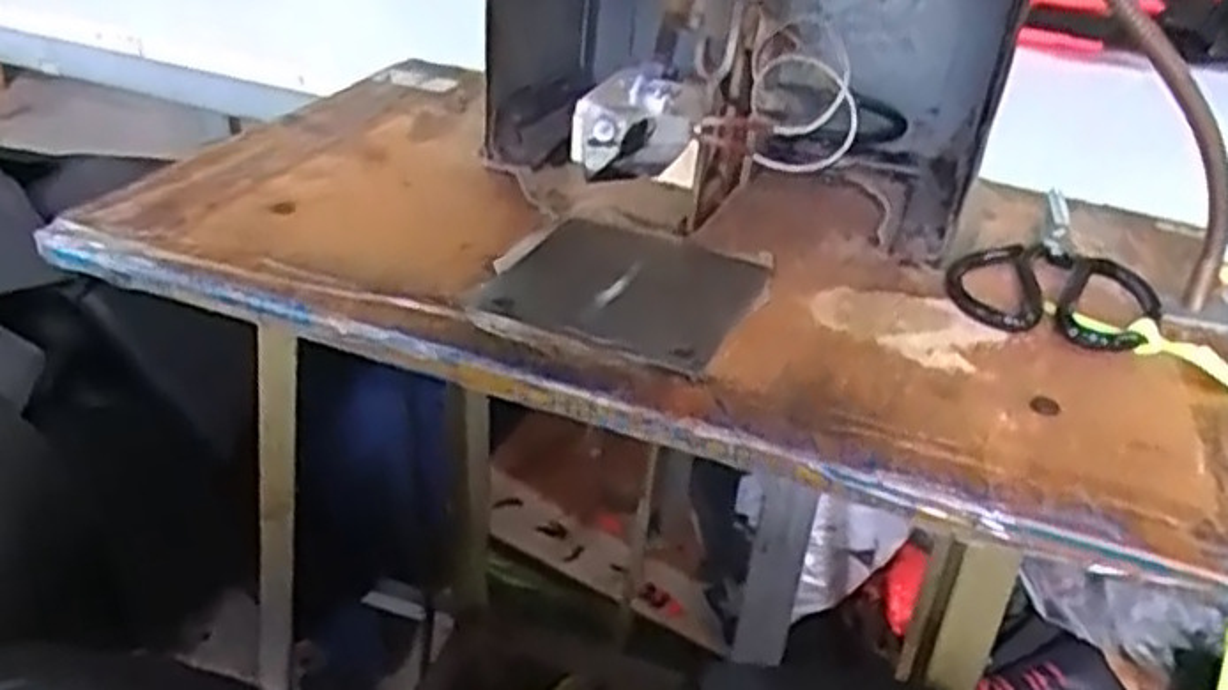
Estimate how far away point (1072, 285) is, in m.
0.63
